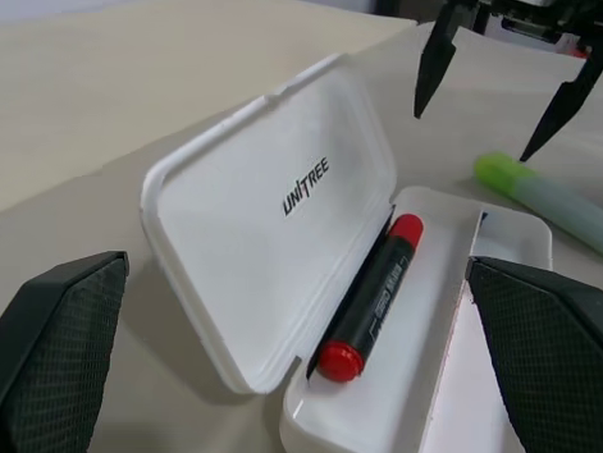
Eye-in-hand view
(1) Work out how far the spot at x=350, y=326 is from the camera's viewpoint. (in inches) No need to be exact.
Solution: 7 in
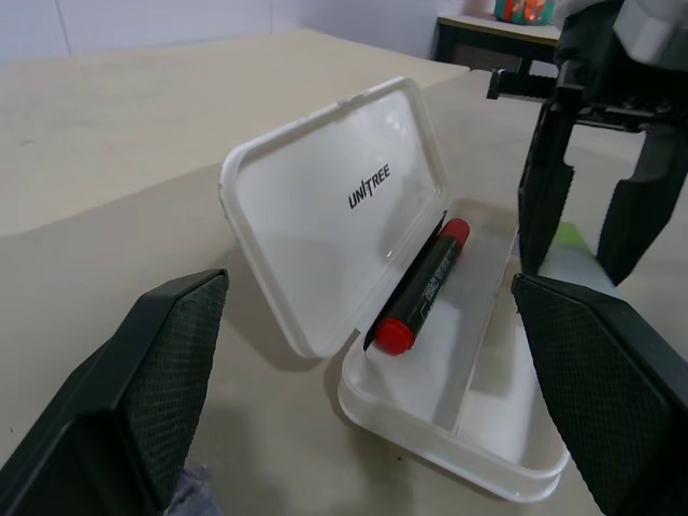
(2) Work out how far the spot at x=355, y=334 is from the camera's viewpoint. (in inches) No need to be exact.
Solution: 7 in
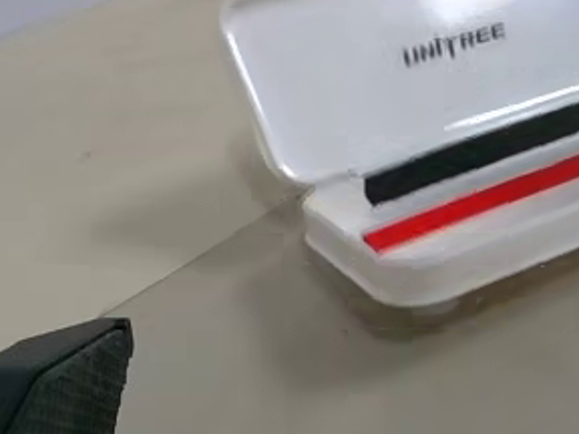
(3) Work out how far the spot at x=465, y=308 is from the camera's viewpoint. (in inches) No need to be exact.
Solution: 10 in
